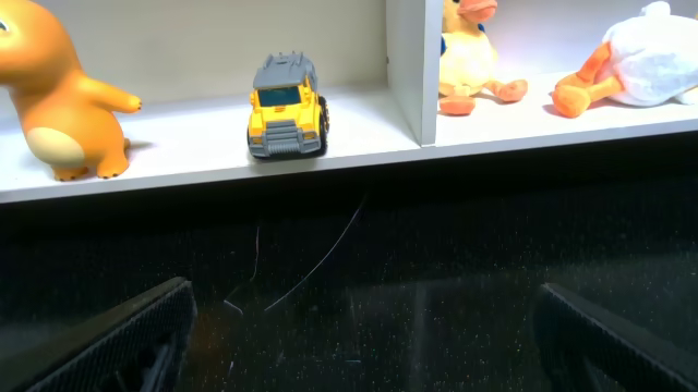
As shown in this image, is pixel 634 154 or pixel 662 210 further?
pixel 634 154

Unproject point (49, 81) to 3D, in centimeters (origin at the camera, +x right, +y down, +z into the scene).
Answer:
(-21.3, -8.5, 25.6)

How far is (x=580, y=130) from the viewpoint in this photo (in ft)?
0.943

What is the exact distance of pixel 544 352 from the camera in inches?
3.58

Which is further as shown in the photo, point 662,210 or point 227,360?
point 662,210

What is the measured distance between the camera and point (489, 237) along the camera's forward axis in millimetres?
337

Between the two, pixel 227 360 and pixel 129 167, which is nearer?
pixel 227 360

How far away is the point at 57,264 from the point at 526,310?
44.4cm

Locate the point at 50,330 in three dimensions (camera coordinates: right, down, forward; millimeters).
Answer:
(-240, 111, 290)

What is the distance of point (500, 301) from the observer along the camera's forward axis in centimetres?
27.8

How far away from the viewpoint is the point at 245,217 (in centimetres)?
39.9

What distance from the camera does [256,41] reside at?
1.365 ft

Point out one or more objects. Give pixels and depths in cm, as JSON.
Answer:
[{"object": "white plush duck", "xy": [645, 60], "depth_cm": 28.7}, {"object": "yellow truck", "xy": [289, 107], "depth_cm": 25.4}, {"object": "yellow plush duck", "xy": [469, 60], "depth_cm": 33.3}]

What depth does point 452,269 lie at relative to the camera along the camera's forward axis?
309 mm

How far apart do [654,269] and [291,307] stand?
30.1 centimetres

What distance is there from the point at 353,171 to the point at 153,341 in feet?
1.269

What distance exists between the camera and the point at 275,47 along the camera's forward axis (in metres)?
0.420

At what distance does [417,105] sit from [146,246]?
0.307 metres
